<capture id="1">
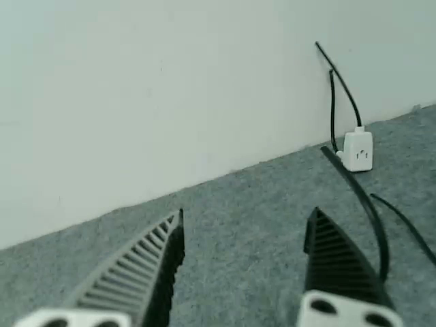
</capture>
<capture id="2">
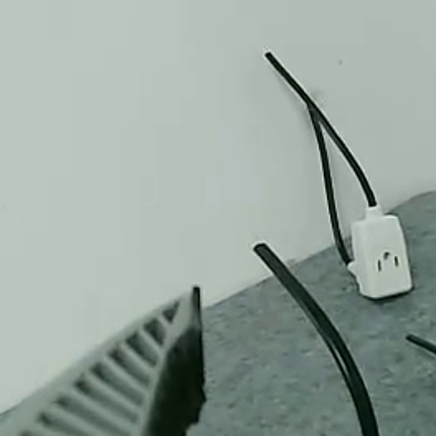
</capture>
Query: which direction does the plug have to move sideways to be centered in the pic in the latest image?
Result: left
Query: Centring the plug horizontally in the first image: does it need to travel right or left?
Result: left
